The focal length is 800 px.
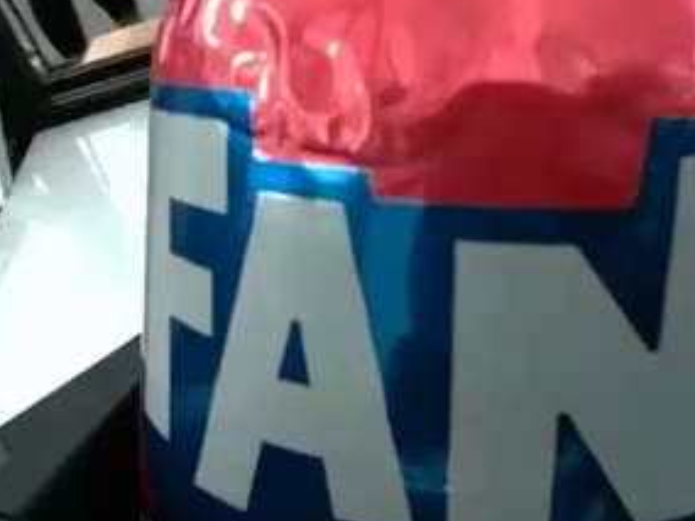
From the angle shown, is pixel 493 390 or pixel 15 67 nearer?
pixel 493 390

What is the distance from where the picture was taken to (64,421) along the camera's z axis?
0.254ft

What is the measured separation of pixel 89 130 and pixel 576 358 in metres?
0.66

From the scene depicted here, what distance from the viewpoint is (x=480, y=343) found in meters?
0.06

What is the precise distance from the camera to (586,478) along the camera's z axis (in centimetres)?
6.2

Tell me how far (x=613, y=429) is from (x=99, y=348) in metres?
0.41

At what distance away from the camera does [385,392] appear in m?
0.06

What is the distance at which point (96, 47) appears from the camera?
80.4 cm

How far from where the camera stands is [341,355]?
2.42 inches

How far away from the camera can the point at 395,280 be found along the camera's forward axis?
5.9 cm

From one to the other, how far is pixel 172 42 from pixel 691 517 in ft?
0.20

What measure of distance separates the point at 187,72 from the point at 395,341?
28mm

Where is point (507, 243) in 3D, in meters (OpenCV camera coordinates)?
(0.012, -0.001, 0.058)

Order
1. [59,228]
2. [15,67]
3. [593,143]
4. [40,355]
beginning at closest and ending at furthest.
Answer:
[593,143] → [40,355] → [59,228] → [15,67]

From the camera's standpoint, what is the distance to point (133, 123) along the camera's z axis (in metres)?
0.65

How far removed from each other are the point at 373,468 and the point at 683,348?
0.03 metres

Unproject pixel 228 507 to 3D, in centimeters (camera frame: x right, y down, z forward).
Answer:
(-1.0, 2.1, 6.8)

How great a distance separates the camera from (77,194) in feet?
1.91

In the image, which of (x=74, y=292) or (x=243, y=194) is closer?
(x=243, y=194)

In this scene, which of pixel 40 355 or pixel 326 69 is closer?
pixel 326 69

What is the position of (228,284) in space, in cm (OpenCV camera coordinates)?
(-1.0, 0.2, 6.5)

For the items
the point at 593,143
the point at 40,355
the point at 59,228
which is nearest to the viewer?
the point at 593,143
